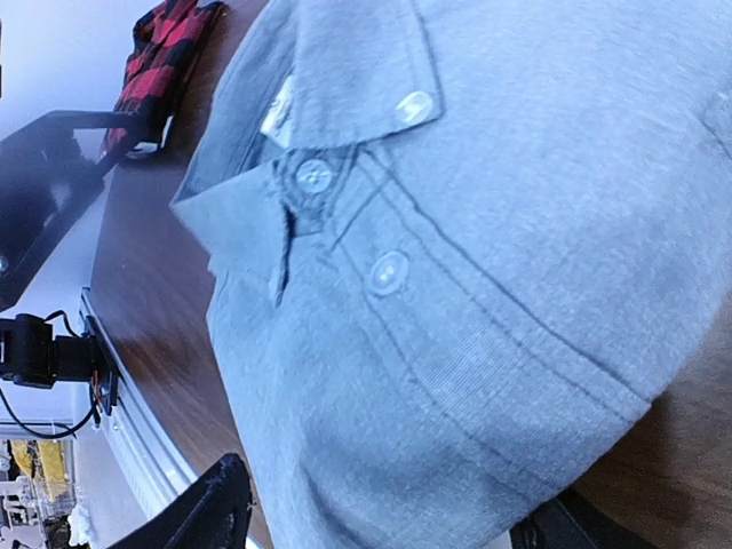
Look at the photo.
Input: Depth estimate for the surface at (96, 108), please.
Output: About 50 centimeters
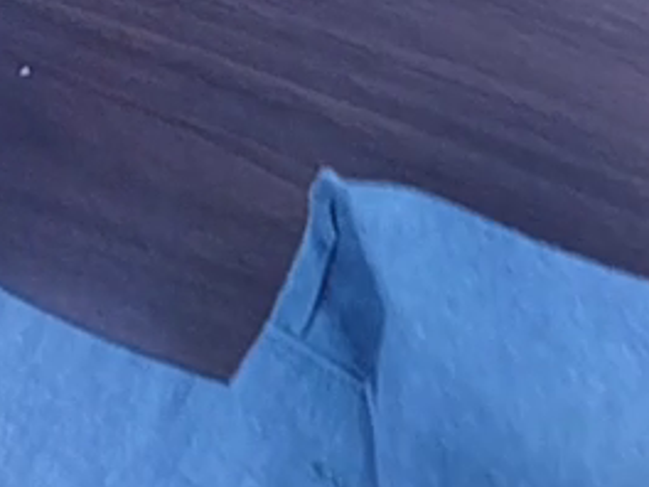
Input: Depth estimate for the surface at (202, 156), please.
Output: About 25 centimeters
